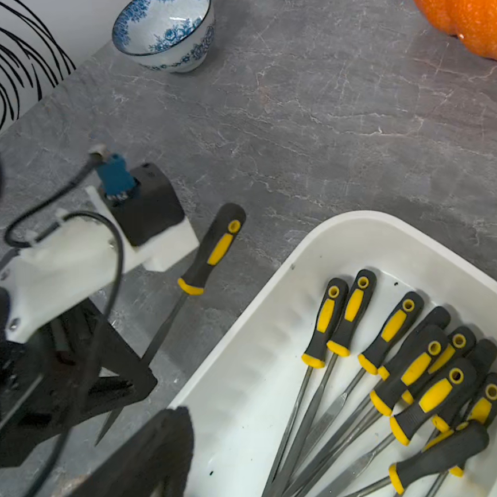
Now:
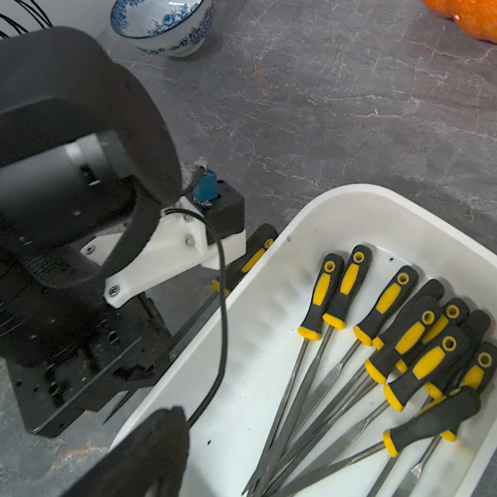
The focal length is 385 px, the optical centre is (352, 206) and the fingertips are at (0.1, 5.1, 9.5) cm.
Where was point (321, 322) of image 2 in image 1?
[325, 350]
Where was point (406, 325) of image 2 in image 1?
[412, 356]
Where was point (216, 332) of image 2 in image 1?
[222, 359]
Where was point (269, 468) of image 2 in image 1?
out of view
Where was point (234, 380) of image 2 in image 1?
[236, 409]
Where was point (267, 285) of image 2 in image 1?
[271, 312]
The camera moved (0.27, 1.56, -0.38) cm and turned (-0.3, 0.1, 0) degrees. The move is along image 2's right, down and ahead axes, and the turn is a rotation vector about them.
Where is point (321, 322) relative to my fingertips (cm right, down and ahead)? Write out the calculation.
Match in image 1: (325, 350)
Lens distortion: small, but non-square pixels can throw off triangulation
Depth ~ 28.1 cm
Right of the camera ~ -2.3 cm
Down from the camera ~ 7.9 cm
Offset = (right, down, depth) - fingertips = (-2.3, 7.9, 28.1) - (0.1, 5.1, 9.5) = (-2.4, 2.8, 18.6) cm
Between the fingers? no
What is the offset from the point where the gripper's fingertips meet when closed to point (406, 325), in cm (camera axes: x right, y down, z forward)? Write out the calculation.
Match in image 1: (412, 356)
Lens distortion: small, but non-square pixels can throw off triangulation
Depth ~ 25.2 cm
Right of the camera ~ 3.5 cm
Down from the camera ~ 7.3 cm
Offset = (right, down, depth) - fingertips = (3.5, 7.3, 25.2) - (0.1, 5.1, 9.5) = (3.4, 2.2, 15.7) cm
Between the fingers? no
